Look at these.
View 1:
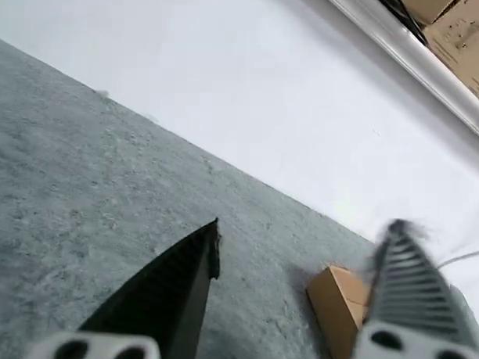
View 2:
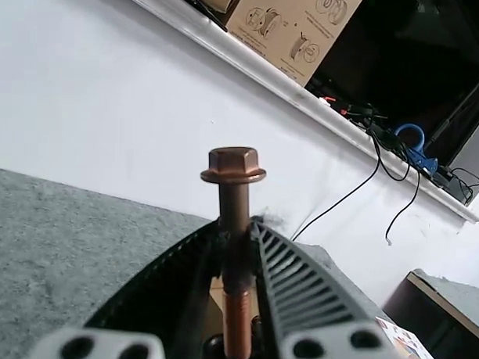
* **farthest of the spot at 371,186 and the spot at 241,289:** spot at 371,186
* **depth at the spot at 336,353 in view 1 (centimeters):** 32.2
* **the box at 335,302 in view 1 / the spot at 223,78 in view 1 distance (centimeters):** 28.7
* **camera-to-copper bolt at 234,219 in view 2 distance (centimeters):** 11.7
